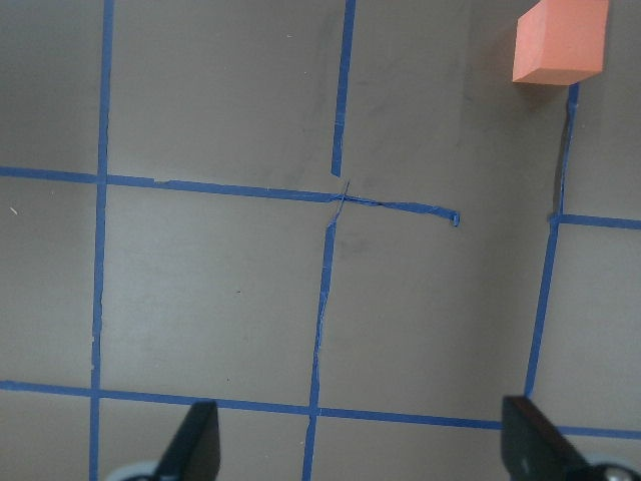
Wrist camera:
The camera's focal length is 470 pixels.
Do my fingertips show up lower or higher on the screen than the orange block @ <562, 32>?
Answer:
Lower.
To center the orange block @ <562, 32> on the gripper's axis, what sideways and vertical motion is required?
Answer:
Right: 200 mm; up: 218 mm.
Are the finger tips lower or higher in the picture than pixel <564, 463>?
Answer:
Higher.
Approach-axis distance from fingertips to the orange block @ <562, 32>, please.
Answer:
281 mm.
